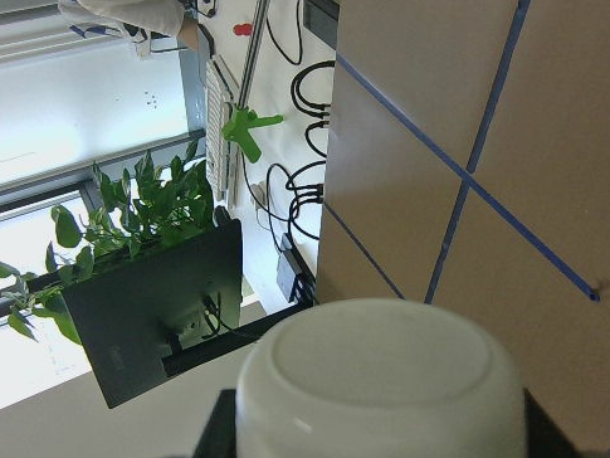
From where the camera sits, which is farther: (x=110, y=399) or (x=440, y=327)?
(x=110, y=399)

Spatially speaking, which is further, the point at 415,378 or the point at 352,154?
the point at 352,154

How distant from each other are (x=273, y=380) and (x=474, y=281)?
1.694 ft

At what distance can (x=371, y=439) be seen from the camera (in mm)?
96

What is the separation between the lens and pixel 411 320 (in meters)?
0.13

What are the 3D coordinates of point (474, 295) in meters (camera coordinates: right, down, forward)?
(0.177, 0.069, 0.603)

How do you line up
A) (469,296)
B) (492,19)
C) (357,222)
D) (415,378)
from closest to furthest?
(415,378) < (492,19) < (469,296) < (357,222)

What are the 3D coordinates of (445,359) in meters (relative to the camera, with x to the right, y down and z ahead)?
(0.027, 0.025, 0.112)

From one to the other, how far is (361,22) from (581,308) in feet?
1.17

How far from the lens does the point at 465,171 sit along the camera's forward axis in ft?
1.78

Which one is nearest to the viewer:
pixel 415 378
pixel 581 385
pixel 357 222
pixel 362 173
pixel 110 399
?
pixel 415 378

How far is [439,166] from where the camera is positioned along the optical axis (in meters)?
0.58

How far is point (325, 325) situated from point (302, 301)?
1.12 meters

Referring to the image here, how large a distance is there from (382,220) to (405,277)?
76 mm

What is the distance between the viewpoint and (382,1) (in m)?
0.56

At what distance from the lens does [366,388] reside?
10.5 cm

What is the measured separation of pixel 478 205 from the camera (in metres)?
0.54

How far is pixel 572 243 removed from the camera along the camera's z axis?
457 mm

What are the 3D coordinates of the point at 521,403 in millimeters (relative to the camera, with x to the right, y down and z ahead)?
(43, 35, 116)

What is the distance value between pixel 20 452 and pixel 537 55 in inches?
102.86

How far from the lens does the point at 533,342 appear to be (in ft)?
1.79

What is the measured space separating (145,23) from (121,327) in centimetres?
86.4

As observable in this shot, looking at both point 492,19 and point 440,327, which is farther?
point 492,19
